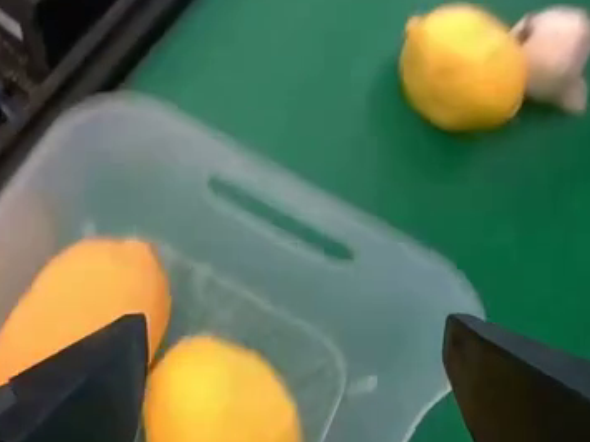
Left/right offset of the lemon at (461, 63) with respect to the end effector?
91mm to the right

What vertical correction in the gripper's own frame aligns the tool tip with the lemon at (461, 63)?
54mm up

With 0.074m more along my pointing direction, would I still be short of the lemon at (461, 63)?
yes

